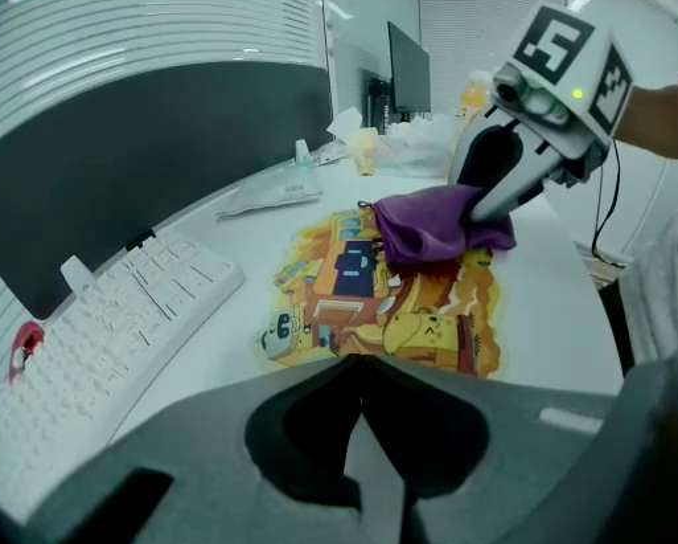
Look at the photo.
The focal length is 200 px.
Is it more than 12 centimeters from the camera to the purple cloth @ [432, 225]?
yes
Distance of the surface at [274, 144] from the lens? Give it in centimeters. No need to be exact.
43 centimeters
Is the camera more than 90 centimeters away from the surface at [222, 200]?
no
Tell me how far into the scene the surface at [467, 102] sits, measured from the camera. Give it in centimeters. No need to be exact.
26 centimeters
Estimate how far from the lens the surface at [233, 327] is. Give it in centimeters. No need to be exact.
15 centimeters
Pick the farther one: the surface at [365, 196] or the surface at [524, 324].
the surface at [365, 196]
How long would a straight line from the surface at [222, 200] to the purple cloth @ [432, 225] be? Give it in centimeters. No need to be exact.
38 centimeters
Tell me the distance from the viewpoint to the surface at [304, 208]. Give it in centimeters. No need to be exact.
28 centimeters
